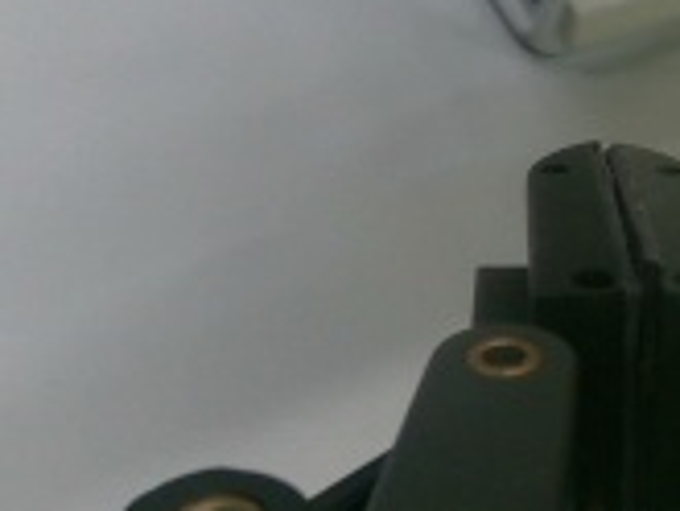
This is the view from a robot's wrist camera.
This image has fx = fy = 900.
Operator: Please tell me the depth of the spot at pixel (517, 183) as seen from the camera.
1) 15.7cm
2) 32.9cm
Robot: 1)
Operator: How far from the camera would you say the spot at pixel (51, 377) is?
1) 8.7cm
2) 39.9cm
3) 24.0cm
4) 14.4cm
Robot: 4)
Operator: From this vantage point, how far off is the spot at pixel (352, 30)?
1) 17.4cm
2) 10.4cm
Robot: 1)
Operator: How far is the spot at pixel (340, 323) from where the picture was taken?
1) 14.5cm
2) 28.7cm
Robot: 1)
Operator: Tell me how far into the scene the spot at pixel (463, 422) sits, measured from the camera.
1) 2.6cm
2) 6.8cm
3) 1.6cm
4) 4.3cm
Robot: 2)
